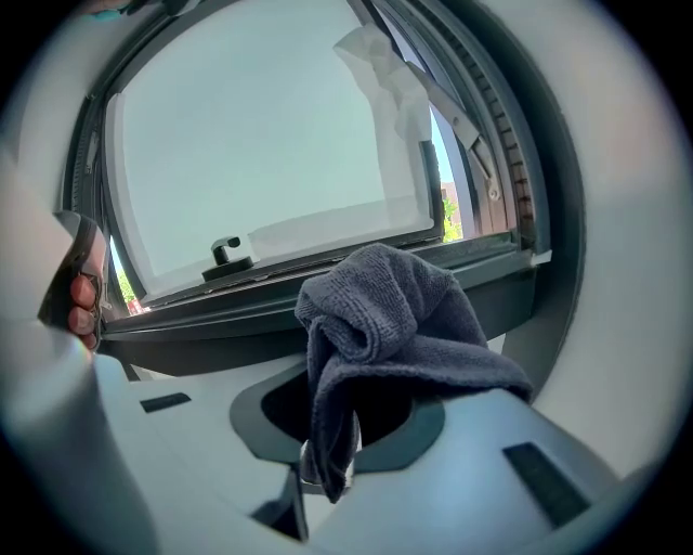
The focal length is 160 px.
the handle near (222, 254) camera distance:
263 mm
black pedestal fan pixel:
Not in frame
distance camera to pixel (295, 156):
238 mm
